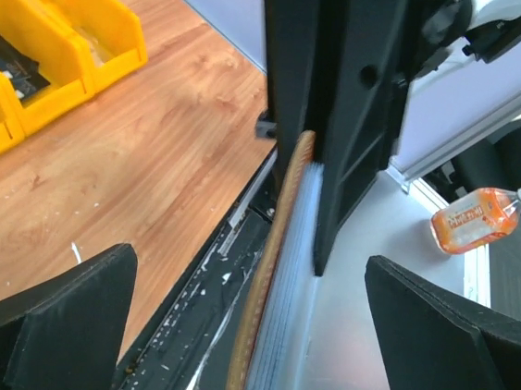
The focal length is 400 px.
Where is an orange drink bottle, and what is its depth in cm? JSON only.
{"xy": [480, 217], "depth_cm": 78.4}
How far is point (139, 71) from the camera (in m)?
0.638
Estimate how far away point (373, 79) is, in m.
0.157
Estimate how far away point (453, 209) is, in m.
0.839
